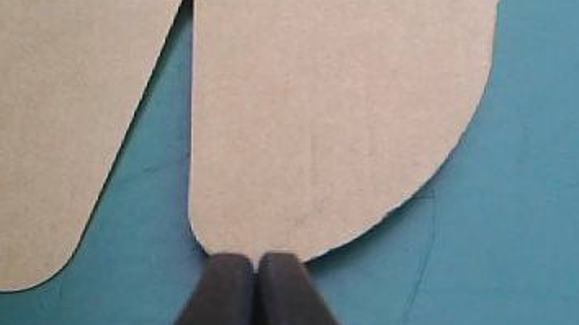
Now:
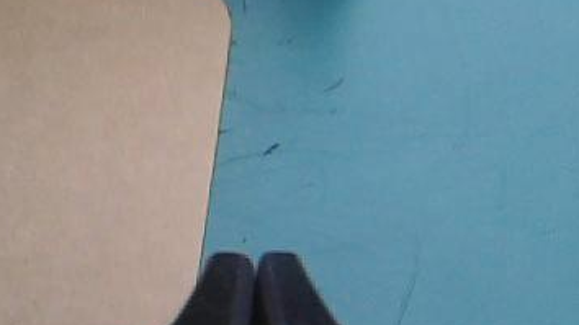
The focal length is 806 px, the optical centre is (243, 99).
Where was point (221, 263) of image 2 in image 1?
on the gripper
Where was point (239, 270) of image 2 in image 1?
on the gripper
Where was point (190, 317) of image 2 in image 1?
on the gripper
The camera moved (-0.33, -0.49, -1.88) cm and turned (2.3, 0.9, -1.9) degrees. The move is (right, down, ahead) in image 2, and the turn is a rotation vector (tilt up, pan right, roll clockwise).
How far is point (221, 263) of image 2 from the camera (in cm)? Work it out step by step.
In image 1: it moves with the camera, so can't triangulate
Estimated depth: about 11.3 cm
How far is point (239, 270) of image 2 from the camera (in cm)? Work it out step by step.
In image 1: it moves with the camera, so can't triangulate
Estimated depth: about 11.0 cm
